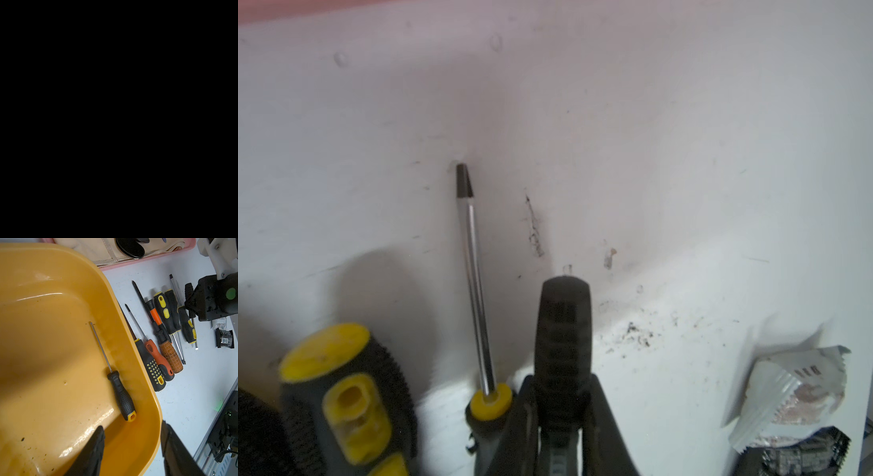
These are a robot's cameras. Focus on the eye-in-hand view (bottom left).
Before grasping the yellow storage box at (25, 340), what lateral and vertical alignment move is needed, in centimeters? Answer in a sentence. Move the gripper 12.5 centimeters to the left and 3.1 centimeters up.
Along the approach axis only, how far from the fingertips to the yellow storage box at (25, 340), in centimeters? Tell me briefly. 8.4 centimeters ahead.
